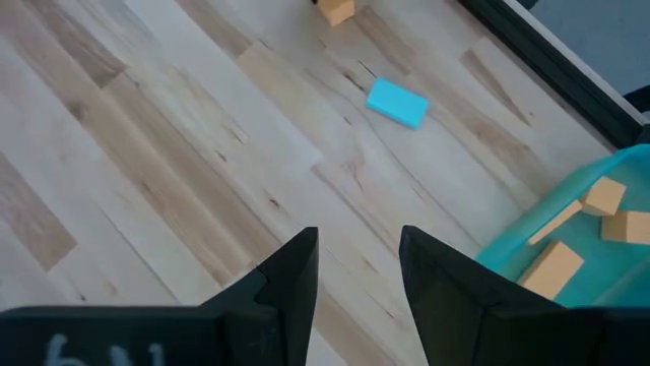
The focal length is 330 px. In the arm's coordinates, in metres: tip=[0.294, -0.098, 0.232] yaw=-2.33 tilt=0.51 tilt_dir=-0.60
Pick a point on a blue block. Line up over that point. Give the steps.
Blue block: pixel (400, 105)
Going straight down, the gripper lands at: (359, 236)
Gap right in the image ≈ 0.044 m
Gap up in the image ≈ 0.135 m
Image right, in the arm's axes = (cos(yaw), sin(yaw)) = (cos(-2.33), sin(-2.33)) = (-0.688, -0.725)
Image up, in the arm's axes = (-sin(yaw), cos(yaw)) = (0.725, -0.688)
Move = gap right × image right + gap up × image up = 0.044 × (-0.688, -0.725) + 0.135 × (0.725, -0.688) = (0.068, -0.125) m
Goal = tip + move = (0.294, -0.098) + (0.068, -0.125) = (0.362, -0.223) m
Distance to move = √(0.068² + (-0.125)²) = 0.142 m
Lined up before moving (within 0.02 m)? 0.142 ≥ 0.02, so no
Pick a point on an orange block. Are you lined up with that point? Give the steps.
Orange block: pixel (626, 227)
Going straight down, the gripper lands at: (359, 236)
Gap right in the image ≈ 0.251 m
Gap up in the image ≈ 0.009 m
Image right, in the arm's axes = (cos(yaw), sin(yaw)) = (cos(-2.33), sin(-2.33)) = (-0.688, -0.725)
Image up, in the arm's axes = (-sin(yaw), cos(yaw)) = (0.725, -0.688)
Move = gap right × image right + gap up × image up = 0.251 × (-0.688, -0.725) + 0.009 × (0.725, -0.688) = (-0.166, -0.188) m
Goal = tip + move = (0.294, -0.098) + (-0.166, -0.188) = (0.128, -0.286) m
Distance to move = √((-0.166)² + (-0.188)²) = 0.251 m
Lined up (within 0.02 m)? 0.251 ≥ 0.02, so no
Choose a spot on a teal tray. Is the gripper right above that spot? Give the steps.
Teal tray: pixel (610, 283)
Going straight down, the gripper lands at: (359, 236)
Gap right in the image ≈ 0.253 m
Gap up in the image ≈ -0.046 m
Image right, in the arm's axes = (cos(yaw), sin(yaw)) = (cos(-2.33), sin(-2.33)) = (-0.688, -0.725)
Image up, in the arm's axes = (-sin(yaw), cos(yaw)) = (0.725, -0.688)
Move = gap right × image right + gap up × image up = 0.253 × (-0.688, -0.725) + (-0.046) × (0.725, -0.688) = (-0.207, -0.152) m
Goal = tip + move = (0.294, -0.098) + (-0.207, -0.152) = (0.087, -0.250) m
Distance to move = √((-0.207)² + (-0.152)²) = 0.257 m
Lined up (within 0.02 m)? 0.257 ≥ 0.02, so no
